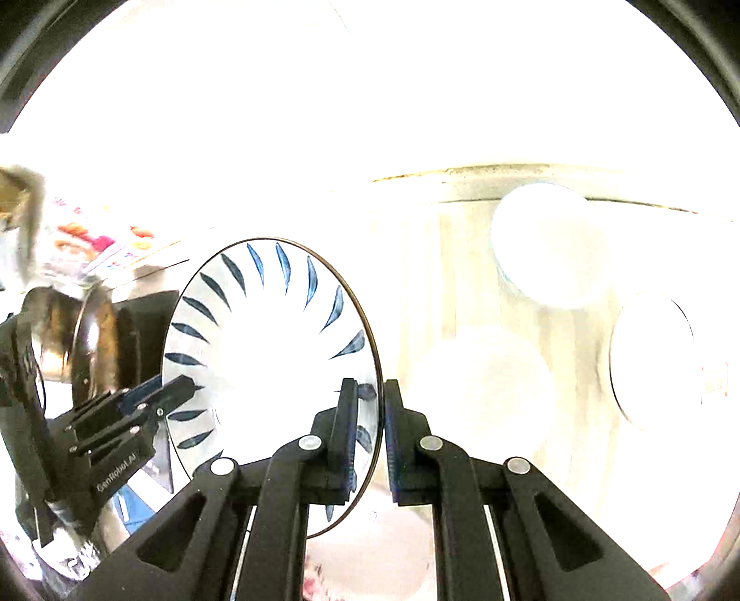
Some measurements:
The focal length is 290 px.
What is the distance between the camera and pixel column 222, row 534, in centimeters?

4.4

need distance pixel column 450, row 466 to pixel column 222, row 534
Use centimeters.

5.9

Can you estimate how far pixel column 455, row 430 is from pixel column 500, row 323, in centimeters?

10.5

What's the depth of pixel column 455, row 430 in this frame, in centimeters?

23.5

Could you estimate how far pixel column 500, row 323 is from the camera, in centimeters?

24.0

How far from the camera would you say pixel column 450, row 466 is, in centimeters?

6.5

